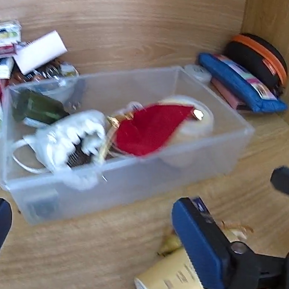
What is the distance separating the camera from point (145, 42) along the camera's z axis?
0.411 m

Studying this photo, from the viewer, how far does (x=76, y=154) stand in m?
0.212

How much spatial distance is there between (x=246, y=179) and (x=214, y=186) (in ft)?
0.186

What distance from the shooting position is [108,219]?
0.217 metres

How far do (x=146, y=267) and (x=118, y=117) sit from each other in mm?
149

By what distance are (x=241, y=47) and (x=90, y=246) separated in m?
0.457

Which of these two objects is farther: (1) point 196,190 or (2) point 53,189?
(1) point 196,190

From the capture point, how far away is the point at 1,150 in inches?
6.33

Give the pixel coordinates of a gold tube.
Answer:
(170, 285)

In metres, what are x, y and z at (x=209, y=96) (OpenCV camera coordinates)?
(0.088, -0.061, 0.289)

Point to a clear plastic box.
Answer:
[222, 156]

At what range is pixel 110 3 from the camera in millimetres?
332

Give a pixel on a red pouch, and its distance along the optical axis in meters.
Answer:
(148, 130), 0.204 meters

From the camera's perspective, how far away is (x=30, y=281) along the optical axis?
0.492 feet

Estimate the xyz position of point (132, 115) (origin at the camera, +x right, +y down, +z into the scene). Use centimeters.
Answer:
(-1.2, -3.0, 23.1)

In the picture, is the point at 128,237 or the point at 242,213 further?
the point at 242,213

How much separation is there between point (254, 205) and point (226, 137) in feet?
0.347

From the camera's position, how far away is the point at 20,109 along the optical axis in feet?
0.726

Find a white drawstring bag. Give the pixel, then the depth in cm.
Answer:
[71,134], 20.2 cm

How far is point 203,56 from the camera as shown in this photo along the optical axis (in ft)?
1.526
